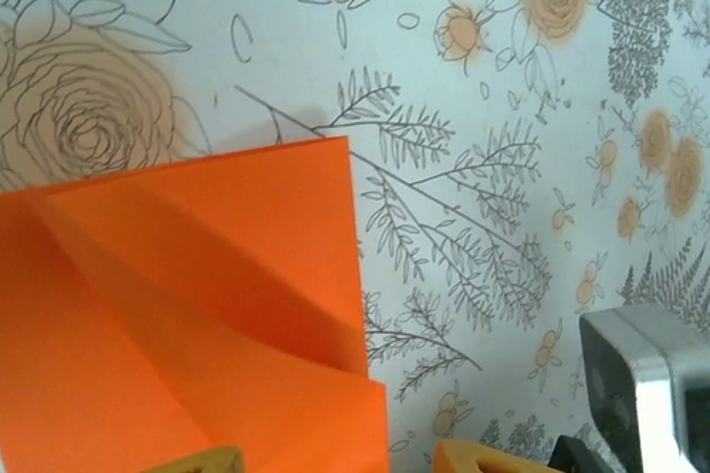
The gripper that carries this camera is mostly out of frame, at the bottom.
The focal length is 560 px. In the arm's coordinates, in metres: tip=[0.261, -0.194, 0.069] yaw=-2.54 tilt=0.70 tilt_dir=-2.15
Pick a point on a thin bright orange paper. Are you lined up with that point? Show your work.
Thin bright orange paper: at (155, 316)
Where the gripper would land if lowered straight down: (208, 378)
Gap right in the picture ≈ -0.011 m
Gap up in the picture ≈ 0.017 m
Picture right, in the arm's axes = (cos(yaw), sin(yaw)) = (cos(-2.54), sin(-2.54)) = (-0.824, -0.566)
Picture up, in the arm's axes = (-sin(yaw), cos(yaw)) = (0.566, -0.824)
Move = gap right × picture right + gap up × picture up = -0.011 × (-0.824, -0.566) + 0.017 × (0.566, -0.824) = (0.019, -0.008) m
Goal = tip + move = (0.261, -0.194) + (0.019, -0.008) = (0.280, -0.202) m
Distance to move = √(0.019² + (-0.008)²) = 0.021 m
Lined up (within 0.02 m)? 0.021 ≥ 0.02, so no
